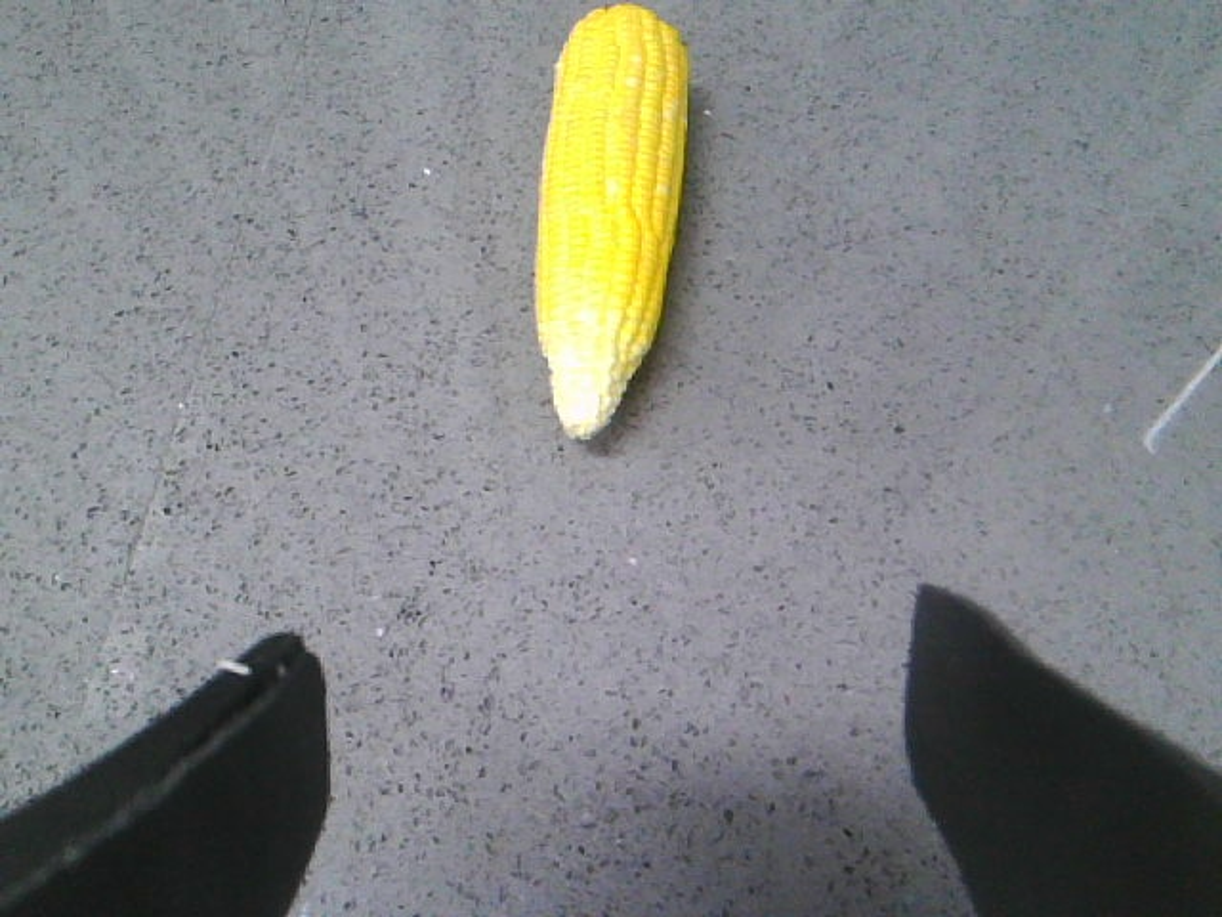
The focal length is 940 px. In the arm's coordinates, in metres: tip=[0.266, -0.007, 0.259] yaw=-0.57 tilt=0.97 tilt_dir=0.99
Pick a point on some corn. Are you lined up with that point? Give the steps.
Corn: pixel (617, 132)
Where the gripper would land, going straight down: (620, 903)
Error right in the image ≈ 0.002 m
Error up in the image ≈ 0.232 m
Image right, in the arm's axes = (cos(yaw), sin(yaw)) = (cos(-0.57), sin(-0.57)) = (0.842, -0.540)
Image up, in the arm's axes = (-sin(yaw), cos(yaw)) = (0.540, 0.842)
Move = error right × image right + error up × image up = 0.002 × (0.842, -0.540) + 0.232 × (0.540, 0.842) = (0.127, 0.194) m
Goal = tip + move = (0.266, -0.007) + (0.127, 0.194) = (0.393, 0.187) m
Distance to move = √(0.127² + 0.194²) = 0.232 m
Lined up (within 0.02 m)? 0.232 ≥ 0.02, so no
